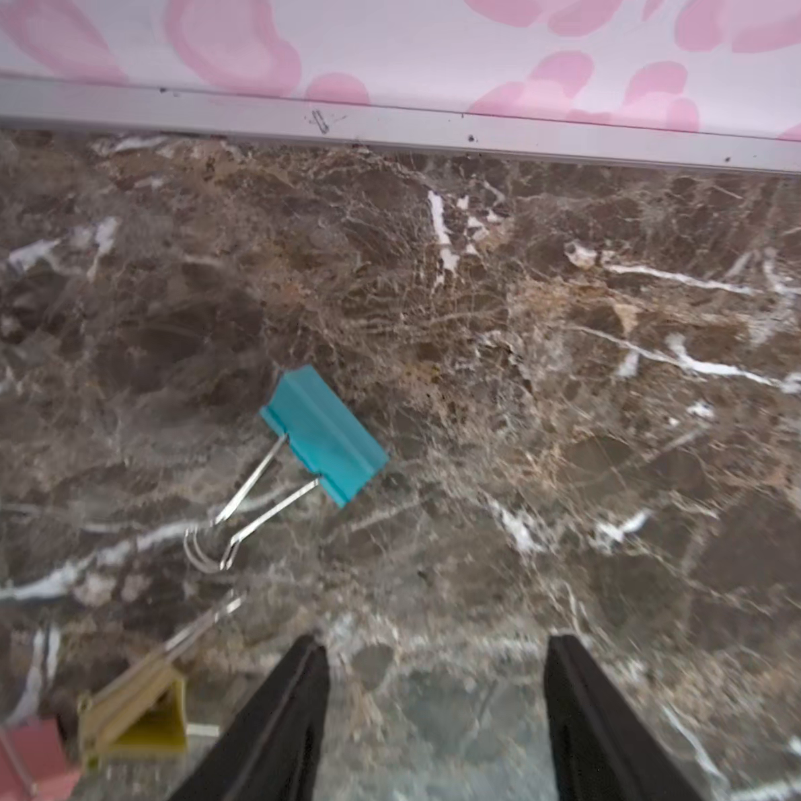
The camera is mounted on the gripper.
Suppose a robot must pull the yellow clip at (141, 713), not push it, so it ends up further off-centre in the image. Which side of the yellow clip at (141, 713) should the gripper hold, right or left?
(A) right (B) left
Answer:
(B)
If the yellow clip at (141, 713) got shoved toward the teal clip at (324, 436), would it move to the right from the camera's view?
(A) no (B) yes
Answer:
(B)
